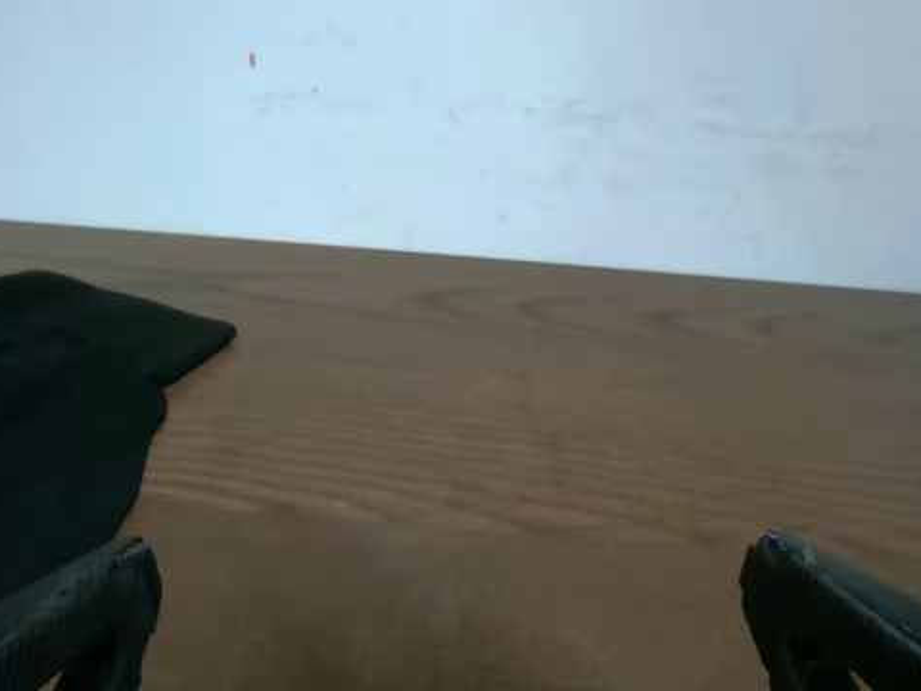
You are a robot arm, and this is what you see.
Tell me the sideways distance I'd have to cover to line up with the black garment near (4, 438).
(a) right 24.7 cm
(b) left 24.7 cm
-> b
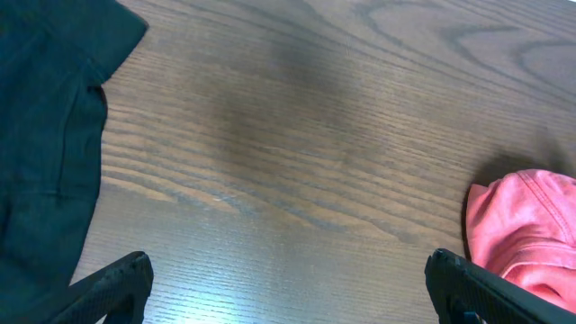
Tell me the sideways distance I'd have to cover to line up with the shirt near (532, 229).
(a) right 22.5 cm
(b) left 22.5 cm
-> a
